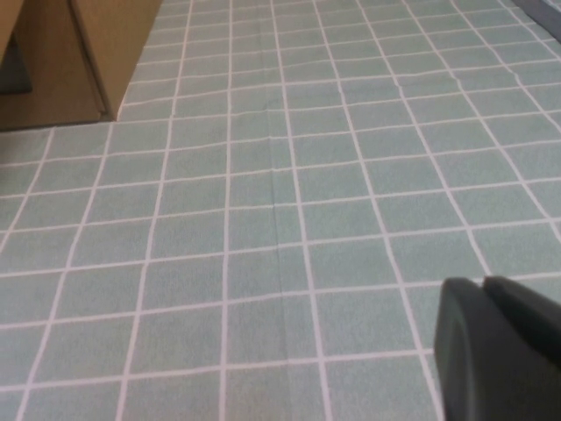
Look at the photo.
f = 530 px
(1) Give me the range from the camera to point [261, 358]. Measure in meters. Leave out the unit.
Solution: 0.26
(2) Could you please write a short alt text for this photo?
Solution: A pale green surface with a grid of light lines, with part of a brown object at the upper left and a dark shape at the lower right.
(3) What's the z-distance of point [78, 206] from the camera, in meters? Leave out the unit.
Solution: 0.37
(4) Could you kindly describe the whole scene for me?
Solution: Most of the view is a pale grey-green surface crossed by light lines that form a grid. Part of a brown, box-like object stands at the upper left, and a grey strip shows at the upper right corner. A dark, blurry shape, probably part of the gripper, comes in at the lower right.
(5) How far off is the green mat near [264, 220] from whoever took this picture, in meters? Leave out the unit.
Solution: 0.34
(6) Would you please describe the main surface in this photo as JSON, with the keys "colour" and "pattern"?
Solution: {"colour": "pale grey-green", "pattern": "grid of light lines"}
